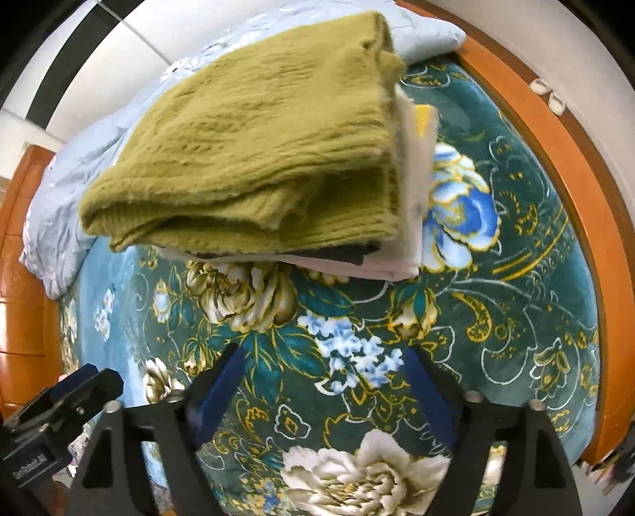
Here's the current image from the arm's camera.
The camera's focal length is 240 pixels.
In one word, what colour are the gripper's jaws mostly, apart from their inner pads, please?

Black

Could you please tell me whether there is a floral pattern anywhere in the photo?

Yes, there is a floral pattern on the bedding.

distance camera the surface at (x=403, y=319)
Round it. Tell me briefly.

It's about 27cm away.

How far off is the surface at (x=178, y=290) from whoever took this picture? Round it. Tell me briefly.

The depth is 40cm.

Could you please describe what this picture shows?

A two-jawed gripper is reaching over a bed with flower-patterned bedding, where a stack of folded fabric items with a mustard-green knit on top is resting near a light blue pillow or cloth.

